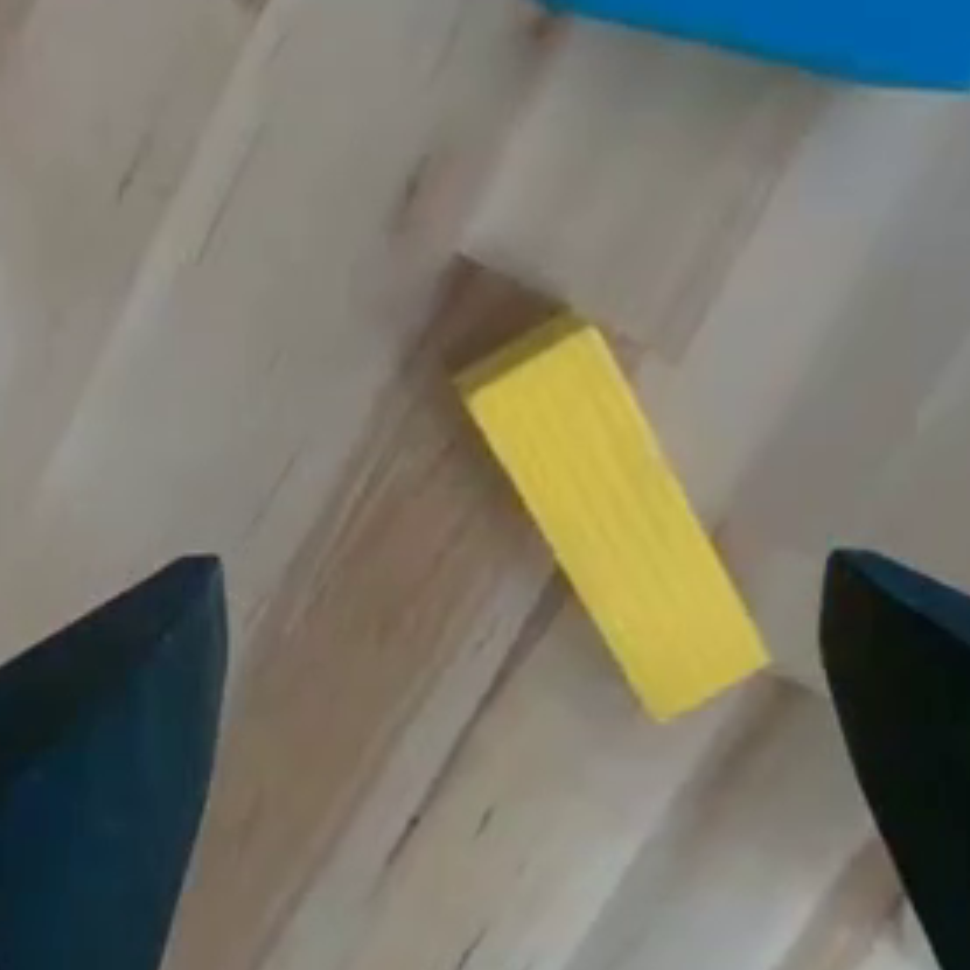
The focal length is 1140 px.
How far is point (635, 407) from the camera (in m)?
0.182
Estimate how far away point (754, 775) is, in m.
0.224
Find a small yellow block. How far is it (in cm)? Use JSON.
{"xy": [551, 390], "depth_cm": 17.9}
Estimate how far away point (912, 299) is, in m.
0.197
